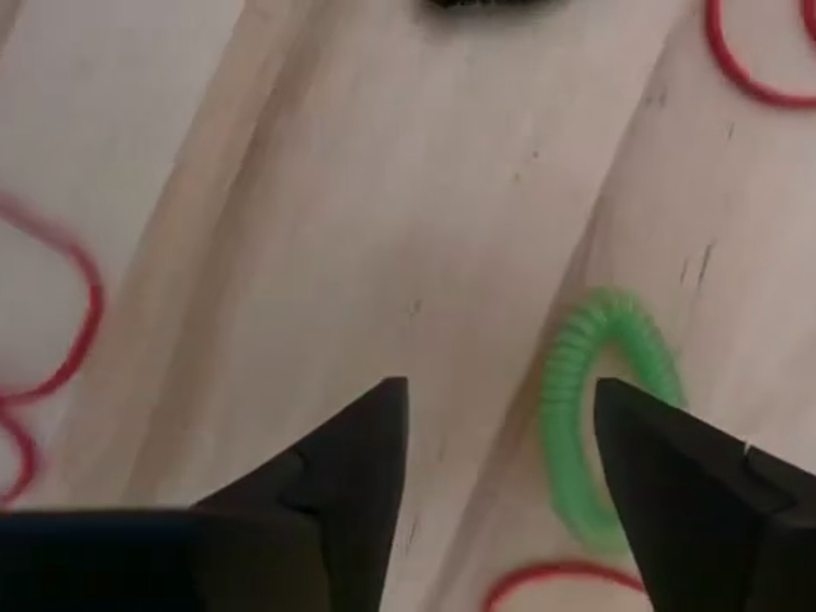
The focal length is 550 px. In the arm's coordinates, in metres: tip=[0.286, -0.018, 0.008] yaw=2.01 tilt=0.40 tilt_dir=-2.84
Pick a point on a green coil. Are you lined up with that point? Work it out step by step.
Green coil: pixel (563, 408)
Where the gripper would land: (493, 397)
Gap right in the picture ≈ 0.016 m
Gap up in the picture ≈ -0.003 m
Picture right, in the arm's axes = (cos(yaw), sin(yaw)) = (cos(2.01), sin(2.01)) = (-0.425, 0.905)
Picture up, in the arm's axes = (-sin(yaw), cos(yaw)) = (-0.905, -0.425)
Move = gap right × picture right + gap up × picture up = 0.016 × (-0.425, 0.905) + (-0.003) × (-0.905, -0.425) = (-0.004, 0.016) m
New position = tip + move = (0.286, -0.018) + (-0.004, 0.016) = (0.282, -0.002) m
Distance to move = √((-0.004)² + 0.016²) = 0.016 m
Lined up (within 0.02 m)? 0.016 < 0.02, so yes
